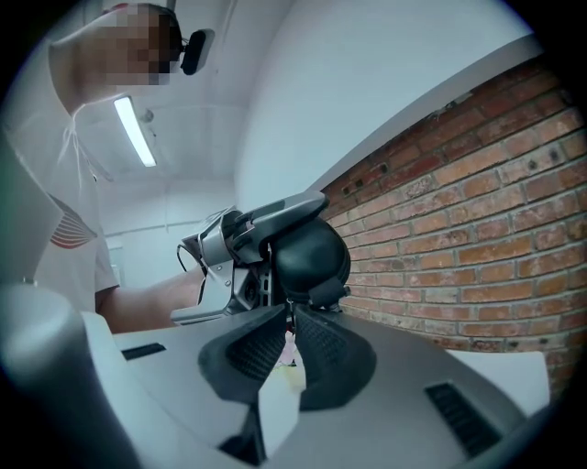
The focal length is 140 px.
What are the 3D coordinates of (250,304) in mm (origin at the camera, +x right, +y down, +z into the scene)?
(-37, 60, 115)

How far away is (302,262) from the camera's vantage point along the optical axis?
11.6cm

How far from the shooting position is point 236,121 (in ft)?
5.268

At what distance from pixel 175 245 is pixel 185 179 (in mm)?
1408

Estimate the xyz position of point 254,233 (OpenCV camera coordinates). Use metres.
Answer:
(-0.037, -0.004, 0.133)

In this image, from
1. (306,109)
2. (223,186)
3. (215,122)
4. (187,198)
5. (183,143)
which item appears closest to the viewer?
(306,109)

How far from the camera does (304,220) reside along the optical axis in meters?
0.132

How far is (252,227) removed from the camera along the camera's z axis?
13.2cm

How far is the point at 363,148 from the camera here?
1.240ft

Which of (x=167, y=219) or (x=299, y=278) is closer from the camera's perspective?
(x=299, y=278)

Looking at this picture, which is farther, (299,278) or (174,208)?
(174,208)

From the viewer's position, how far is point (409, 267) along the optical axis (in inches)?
15.21

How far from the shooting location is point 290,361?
0.927 ft

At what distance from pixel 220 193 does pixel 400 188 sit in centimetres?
309.3

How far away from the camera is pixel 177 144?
1627mm

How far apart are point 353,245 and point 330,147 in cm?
42.2

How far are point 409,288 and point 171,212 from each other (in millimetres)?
3395

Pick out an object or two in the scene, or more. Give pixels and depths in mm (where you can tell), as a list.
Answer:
- brick wall (477, 212)
- case (312, 257): 116 mm
